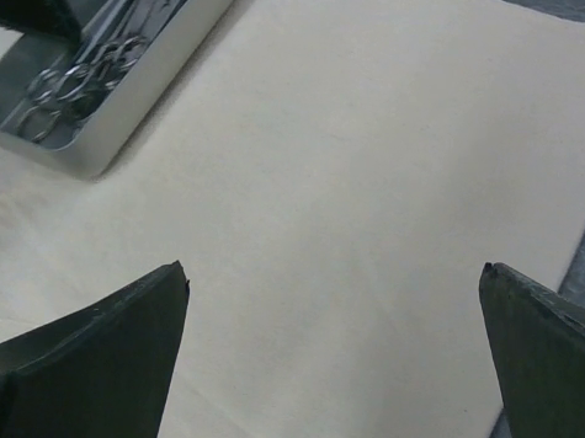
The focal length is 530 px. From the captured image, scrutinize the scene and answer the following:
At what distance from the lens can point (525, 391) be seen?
0.11 m

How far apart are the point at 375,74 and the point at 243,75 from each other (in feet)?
0.27

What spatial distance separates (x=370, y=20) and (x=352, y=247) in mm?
155

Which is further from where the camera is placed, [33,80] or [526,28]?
[33,80]

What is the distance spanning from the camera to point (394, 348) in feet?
0.80

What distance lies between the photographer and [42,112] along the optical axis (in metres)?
0.35

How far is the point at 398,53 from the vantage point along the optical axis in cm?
31.7

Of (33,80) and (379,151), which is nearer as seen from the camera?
(379,151)

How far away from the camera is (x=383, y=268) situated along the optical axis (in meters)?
0.26

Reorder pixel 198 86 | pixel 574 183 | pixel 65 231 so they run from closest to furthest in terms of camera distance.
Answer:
1. pixel 574 183
2. pixel 65 231
3. pixel 198 86

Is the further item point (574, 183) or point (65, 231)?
point (65, 231)

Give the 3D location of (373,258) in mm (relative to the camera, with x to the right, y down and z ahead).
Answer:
(41, 20, 264)

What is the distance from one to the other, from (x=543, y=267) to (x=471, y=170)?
0.205 ft

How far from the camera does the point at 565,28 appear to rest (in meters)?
0.30

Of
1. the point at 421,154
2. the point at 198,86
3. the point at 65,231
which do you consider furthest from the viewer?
the point at 198,86

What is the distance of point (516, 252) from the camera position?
250 mm

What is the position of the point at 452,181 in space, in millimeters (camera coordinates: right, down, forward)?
(84, -20, 273)

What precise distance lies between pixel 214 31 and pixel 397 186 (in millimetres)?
169

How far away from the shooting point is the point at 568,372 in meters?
0.09

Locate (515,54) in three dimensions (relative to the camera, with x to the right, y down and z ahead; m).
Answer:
(0.130, -0.096, 0.298)

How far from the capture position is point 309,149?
0.984ft

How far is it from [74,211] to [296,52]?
0.16 meters

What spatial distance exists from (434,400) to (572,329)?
15.2 cm
